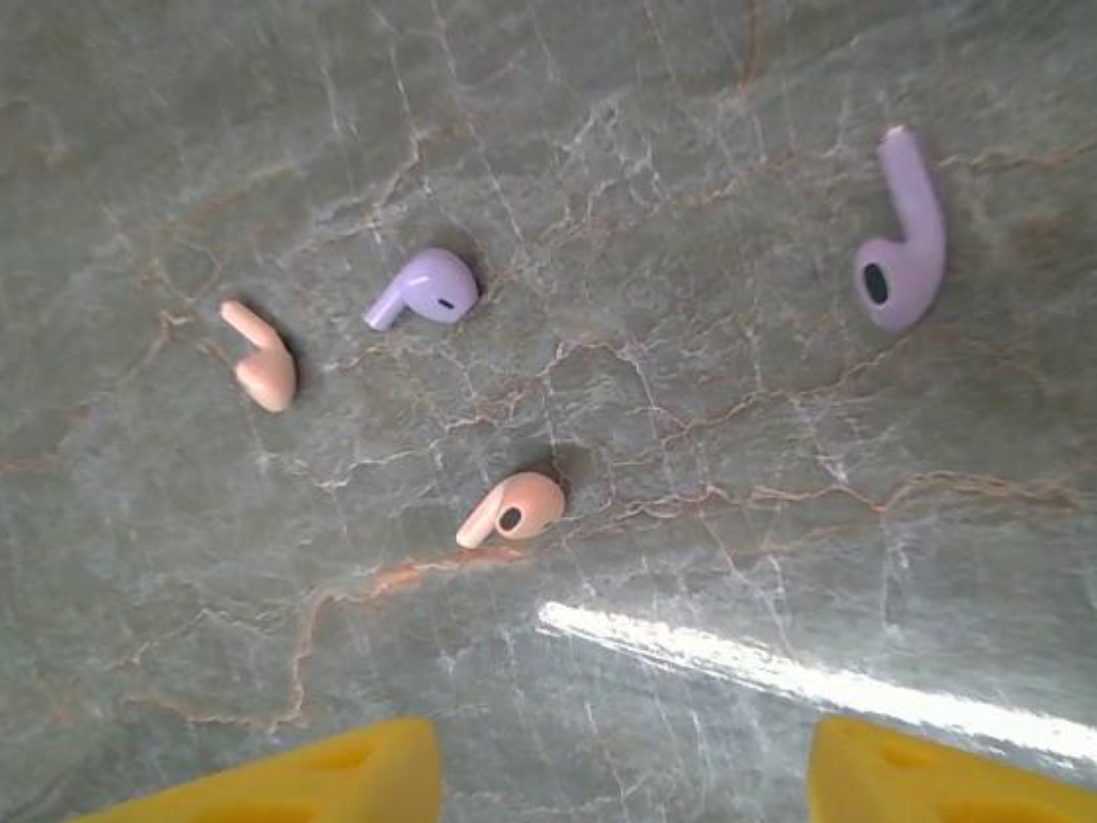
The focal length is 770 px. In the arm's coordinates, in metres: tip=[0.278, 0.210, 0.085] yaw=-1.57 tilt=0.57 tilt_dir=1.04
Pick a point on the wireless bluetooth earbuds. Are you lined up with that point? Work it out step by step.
Wireless bluetooth earbuds: pixel (512, 506)
Going straight down, the gripper lands at: (787, 588)
Offset right in the image ≈ -0.054 m
Offset up in the image ≈ 0.014 m
Image right, in the arm's axes = (cos(yaw), sin(yaw)) = (cos(-1.57), sin(-1.57)) = (0.001, -1.000)
Image up, in the arm's axes = (-sin(yaw), cos(yaw)) = (1.000, 0.001)
Move = offset right × image right + offset up × image up = -0.054 × (0.001, -1.000) + 0.014 × (1.000, 0.001) = (0.014, 0.054) m
Target = tip + move = (0.278, 0.210) + (0.014, 0.054) = (0.292, 0.264) m
Length of the move = √(0.014² + 0.054²) = 0.056 m
Lined up (within 0.02 m)? 0.056 ≥ 0.02, so no
